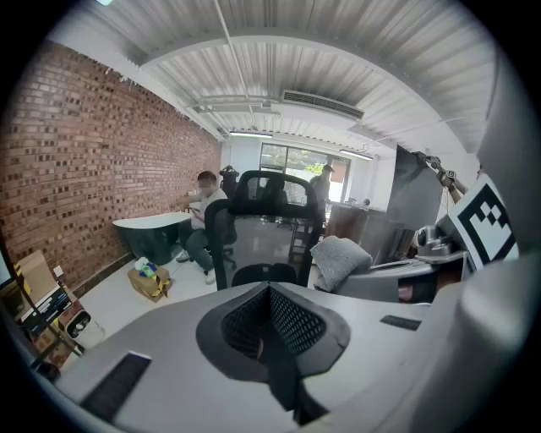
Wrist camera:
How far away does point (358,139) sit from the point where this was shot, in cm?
I'd estimate 279.8 cm.
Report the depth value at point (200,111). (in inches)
Looks like 82.2 in.
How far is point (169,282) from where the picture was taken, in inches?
Somewhere near 40.6 in.
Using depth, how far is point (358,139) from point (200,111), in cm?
approx 399.4 cm
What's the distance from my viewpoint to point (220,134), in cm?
Depth: 344.1 cm.
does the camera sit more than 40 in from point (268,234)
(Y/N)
N
